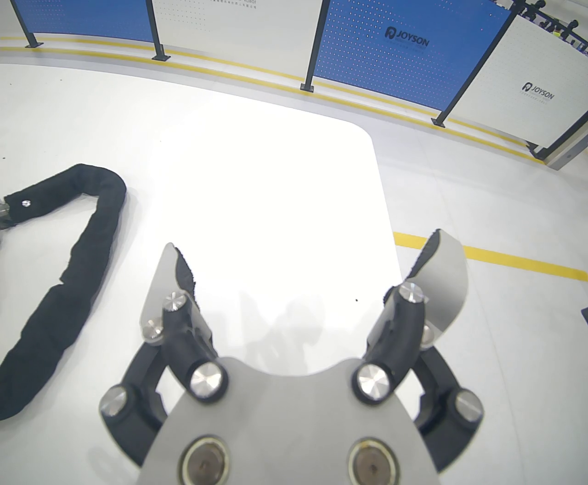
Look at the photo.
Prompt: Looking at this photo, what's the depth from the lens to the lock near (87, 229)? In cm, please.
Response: ~20.0 cm.

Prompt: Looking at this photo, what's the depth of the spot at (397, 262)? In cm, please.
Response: ~25.7 cm.

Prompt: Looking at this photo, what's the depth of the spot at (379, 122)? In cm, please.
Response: ~206.4 cm.

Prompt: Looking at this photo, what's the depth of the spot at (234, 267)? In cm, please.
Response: ~22.1 cm.

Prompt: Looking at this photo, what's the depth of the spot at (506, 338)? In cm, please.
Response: ~102.6 cm.

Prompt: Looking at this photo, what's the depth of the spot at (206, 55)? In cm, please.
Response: ~208.1 cm.

